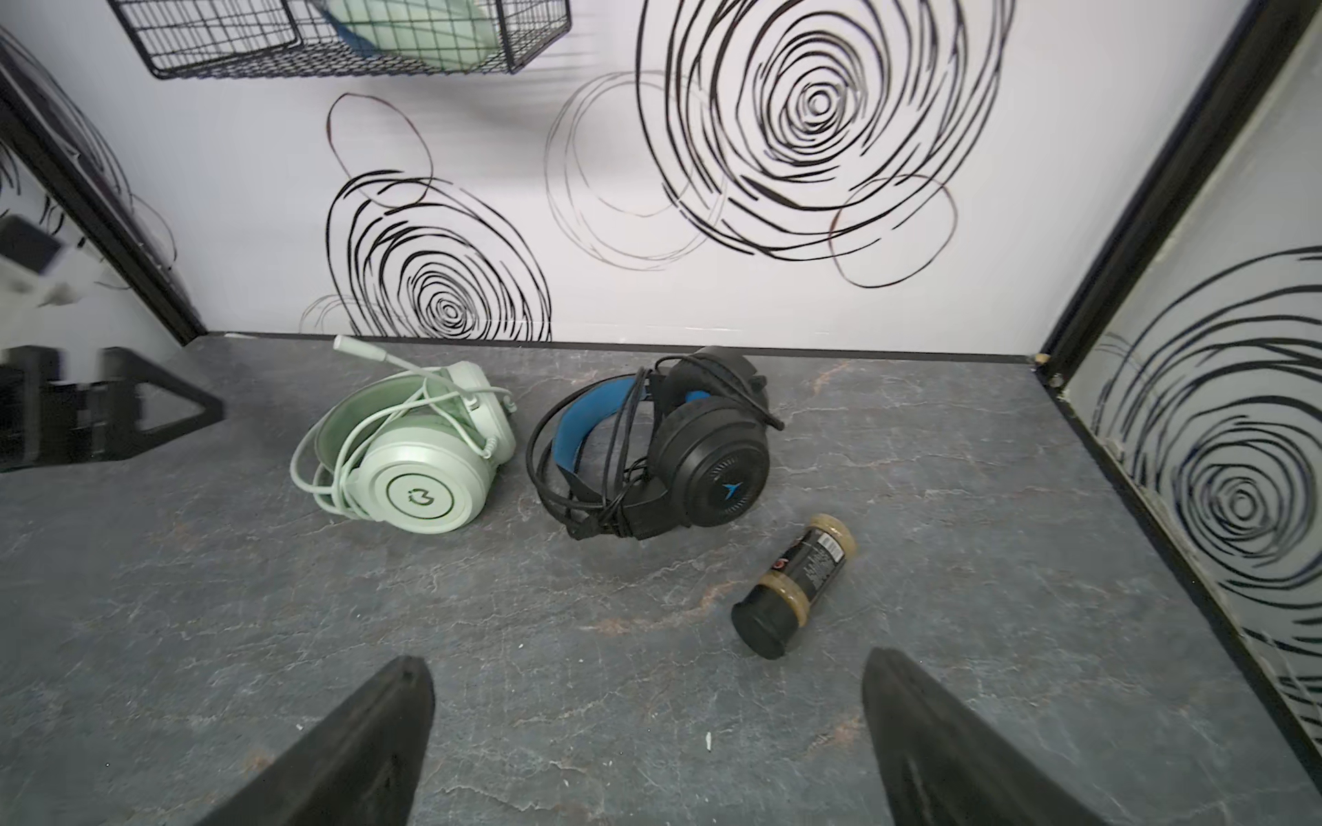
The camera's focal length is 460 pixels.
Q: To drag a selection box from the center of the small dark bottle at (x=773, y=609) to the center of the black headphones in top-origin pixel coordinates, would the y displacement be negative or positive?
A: negative
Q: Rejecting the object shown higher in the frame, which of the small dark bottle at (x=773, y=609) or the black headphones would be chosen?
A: the small dark bottle
